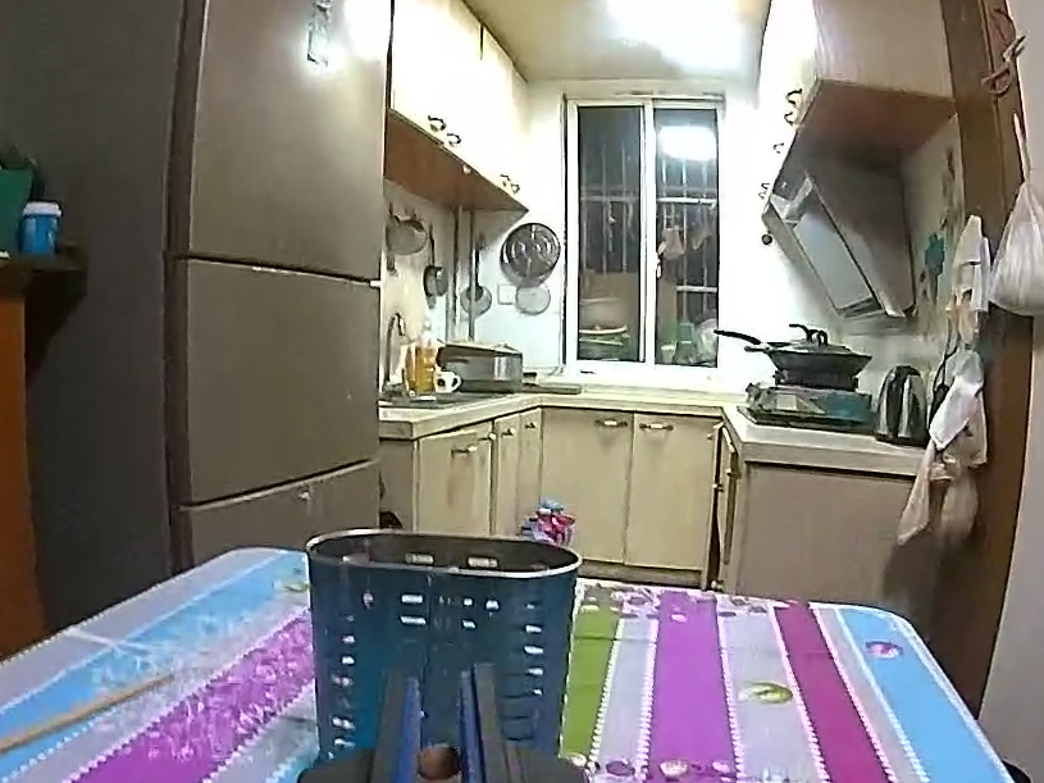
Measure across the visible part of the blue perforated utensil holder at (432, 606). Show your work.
Physical size ~ 14.3 cm
Opposite edges: (314, 645), (569, 638)
Size in the image = sqrt((569 - 314)**2 + (645 - 638)**2) = 255 px
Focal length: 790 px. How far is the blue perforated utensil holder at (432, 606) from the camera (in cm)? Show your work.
Distance from the camera = focal length * physical size / size in the image = 790 * 14.3 / 255 = 44.3 cm
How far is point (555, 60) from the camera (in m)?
3.150
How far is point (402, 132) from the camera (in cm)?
224.8
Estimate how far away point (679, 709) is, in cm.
55.1
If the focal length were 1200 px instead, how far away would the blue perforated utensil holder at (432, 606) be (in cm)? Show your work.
Distance from the camera = focal length * physical size / size in the image = 1200 * 14.3 / 255 = 67.3 cm
